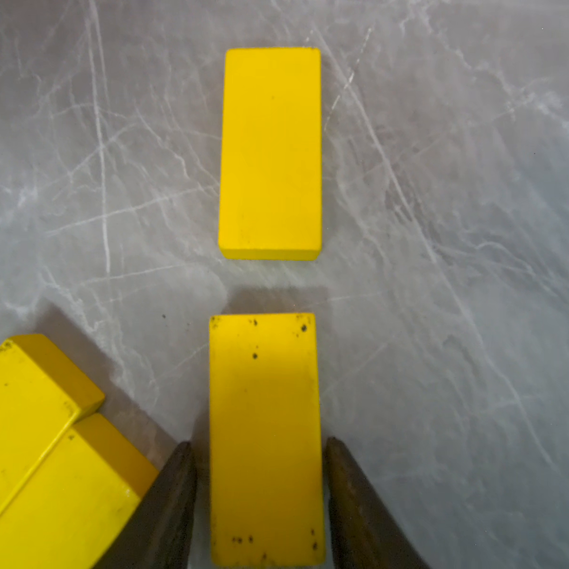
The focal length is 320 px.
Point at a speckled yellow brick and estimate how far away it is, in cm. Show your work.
Location: (263, 433)
Edge pixels: (209, 442), (321, 438)
Apparent size = √((321 − 209)² + (442 − 438)²) = 112 px
Real size ≈ 3.2 cm
Distance = focal length × real size / apparent size = 320 × 3.2 / 112 = 9.1 cm
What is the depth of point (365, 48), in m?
0.117
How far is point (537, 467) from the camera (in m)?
0.097
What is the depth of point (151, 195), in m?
0.112
